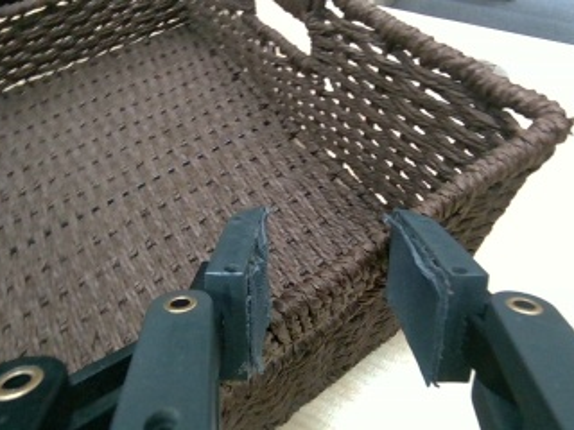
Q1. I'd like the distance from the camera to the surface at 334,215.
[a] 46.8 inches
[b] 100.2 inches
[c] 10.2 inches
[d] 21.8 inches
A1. [c] 10.2 inches

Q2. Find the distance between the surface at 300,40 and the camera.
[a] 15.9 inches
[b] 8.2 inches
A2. [a] 15.9 inches

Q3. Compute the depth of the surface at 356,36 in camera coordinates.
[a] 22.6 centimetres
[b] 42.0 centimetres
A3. [a] 22.6 centimetres

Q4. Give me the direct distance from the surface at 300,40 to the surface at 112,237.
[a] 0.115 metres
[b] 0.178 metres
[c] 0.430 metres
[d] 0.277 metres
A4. [d] 0.277 metres

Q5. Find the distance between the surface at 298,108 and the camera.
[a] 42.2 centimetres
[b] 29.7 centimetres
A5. [b] 29.7 centimetres

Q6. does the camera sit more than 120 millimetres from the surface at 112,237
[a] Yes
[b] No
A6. [a] Yes

